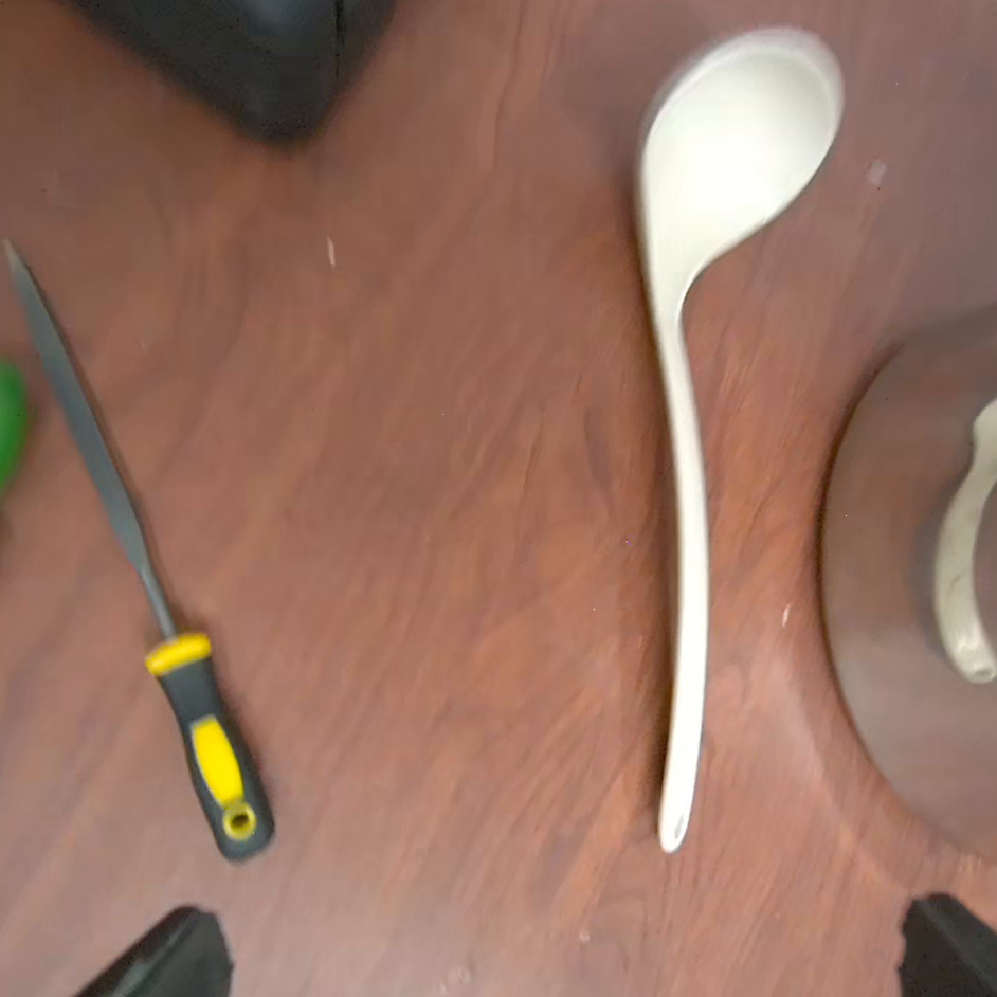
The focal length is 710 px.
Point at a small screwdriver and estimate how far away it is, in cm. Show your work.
Pixel: (178, 662)
Opposite edges: (57, 323), (251, 854)
Apparent size = sqrt((251 - 57)^2 + (854 - 323)^2) = 565 px
Actual size: about 14.3 cm
Depth = focal length * actual size / apparent size = 710 * 14.3 / 565 = 18.0 cm
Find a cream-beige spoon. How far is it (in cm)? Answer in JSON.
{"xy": [743, 127], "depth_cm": 27.2}
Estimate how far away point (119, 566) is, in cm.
19.3
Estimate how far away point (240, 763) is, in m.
0.192
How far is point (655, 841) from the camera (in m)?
0.259
